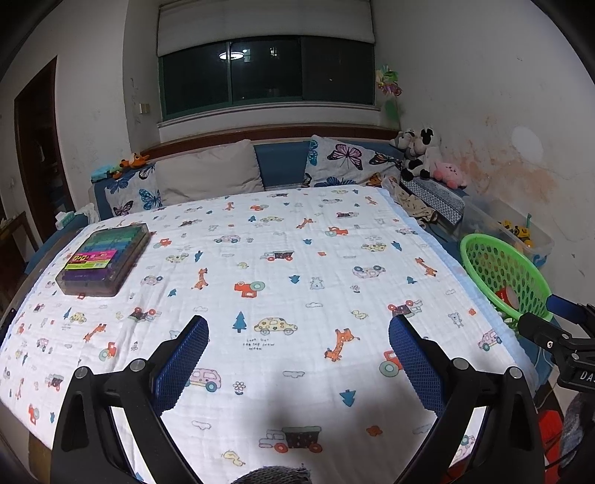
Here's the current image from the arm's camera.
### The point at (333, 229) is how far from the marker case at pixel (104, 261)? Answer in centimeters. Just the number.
46.4

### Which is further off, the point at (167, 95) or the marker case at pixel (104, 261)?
point at (167, 95)

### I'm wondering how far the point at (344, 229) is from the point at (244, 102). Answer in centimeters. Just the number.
193.1

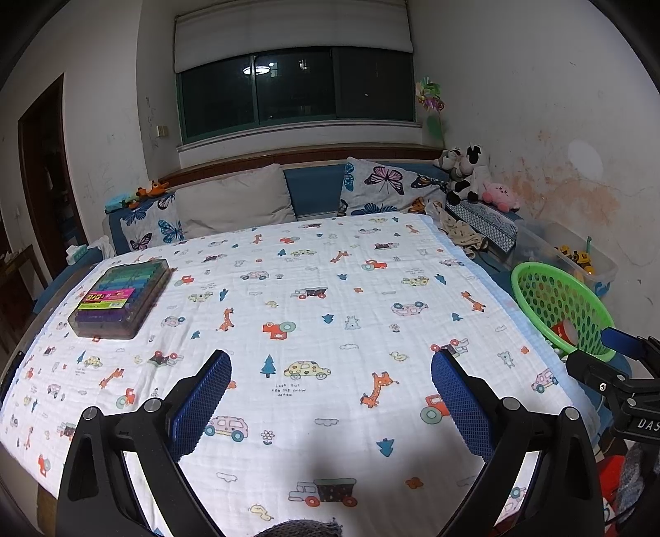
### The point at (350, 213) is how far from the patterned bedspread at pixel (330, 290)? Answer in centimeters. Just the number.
95.1

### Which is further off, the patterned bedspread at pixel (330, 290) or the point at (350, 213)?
point at (350, 213)

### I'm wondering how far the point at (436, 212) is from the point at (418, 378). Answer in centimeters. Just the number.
113.4

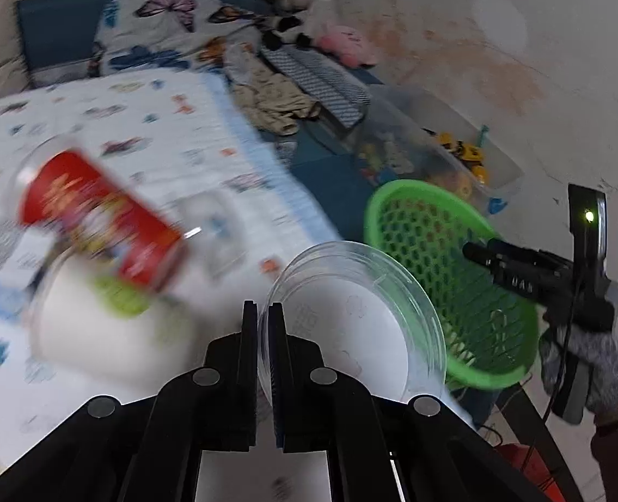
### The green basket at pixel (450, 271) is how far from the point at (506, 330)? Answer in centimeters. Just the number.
13.5

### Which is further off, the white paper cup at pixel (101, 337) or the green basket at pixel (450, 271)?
green basket

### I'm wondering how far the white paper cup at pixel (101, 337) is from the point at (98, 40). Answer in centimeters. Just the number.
109.9

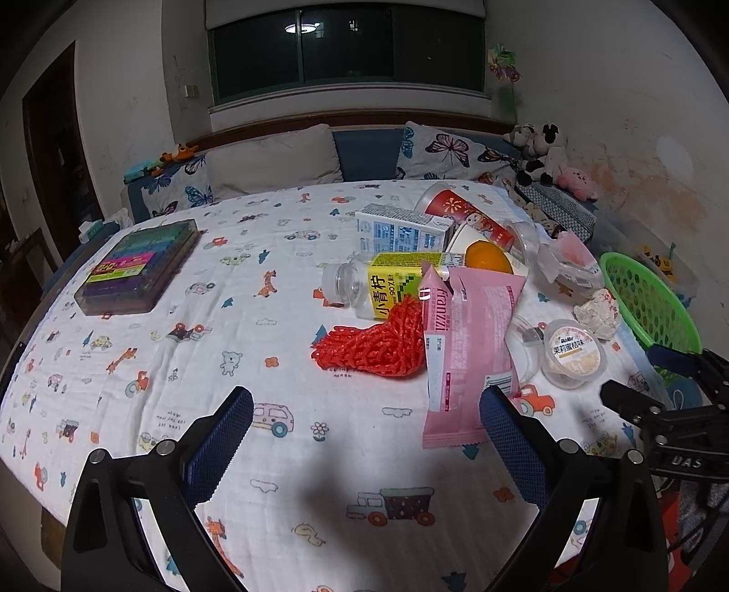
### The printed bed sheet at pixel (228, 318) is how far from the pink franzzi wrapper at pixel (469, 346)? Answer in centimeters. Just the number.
24.4

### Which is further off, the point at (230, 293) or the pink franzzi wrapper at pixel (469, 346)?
point at (230, 293)

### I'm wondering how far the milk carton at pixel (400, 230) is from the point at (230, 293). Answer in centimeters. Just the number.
21.5

